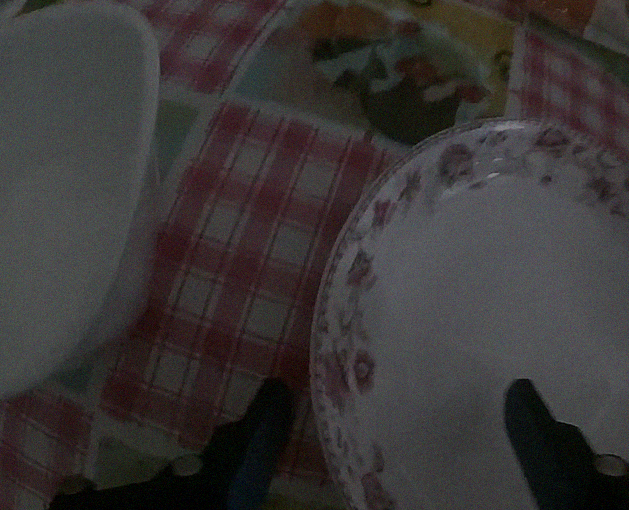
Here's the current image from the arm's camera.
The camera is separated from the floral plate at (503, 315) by 13.9 centimetres.
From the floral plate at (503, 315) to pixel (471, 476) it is 6.1 centimetres.
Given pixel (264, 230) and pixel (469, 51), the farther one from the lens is pixel (469, 51).
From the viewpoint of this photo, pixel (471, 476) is 12.0 centimetres away.
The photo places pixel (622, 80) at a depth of 19.2 centimetres.
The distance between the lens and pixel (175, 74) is 15.8 centimetres.
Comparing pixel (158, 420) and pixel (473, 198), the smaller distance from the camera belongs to pixel (158, 420).
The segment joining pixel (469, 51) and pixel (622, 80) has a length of 12.0 centimetres.
